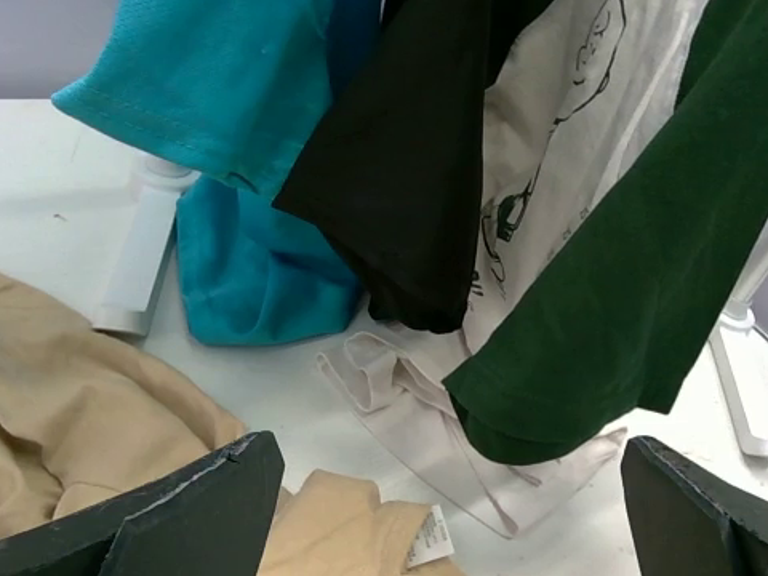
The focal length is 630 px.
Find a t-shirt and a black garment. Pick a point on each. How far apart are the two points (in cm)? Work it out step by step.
T-shirt: pixel (602, 340), depth ~ 30.1 cm
Black garment: pixel (384, 175), depth ~ 28.5 cm
Offset in the image plane ~ 12.6 cm
Depth offset = 30.1 - 28.5 = 1.6 cm
Straight-line distance = sqrt(offset in the image plane**2 + depth offset**2) = sqrt(12.6**2 + 1.6**2) = 12.7 cm
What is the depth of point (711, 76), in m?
0.250
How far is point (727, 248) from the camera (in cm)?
28.7
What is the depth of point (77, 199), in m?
0.497
